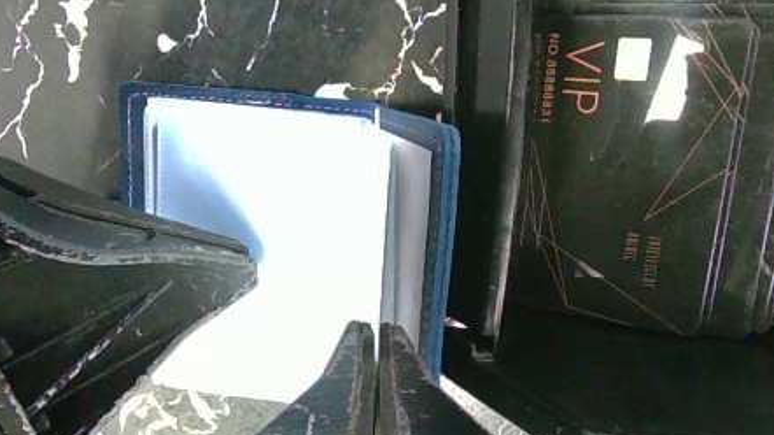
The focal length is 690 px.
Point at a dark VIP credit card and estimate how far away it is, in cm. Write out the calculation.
Location: (638, 99)
Edge pixels: (594, 314), (650, 14)
Size in the image = sqrt((650 - 594)**2 + (314 - 14)**2) = 305 px
True size ~ 8.5 cm
Depth = focal length * true size / size in the image = 690 * 8.5 / 305 = 19.2 cm
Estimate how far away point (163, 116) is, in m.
0.216
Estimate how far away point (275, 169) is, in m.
0.216
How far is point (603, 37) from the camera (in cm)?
18.6
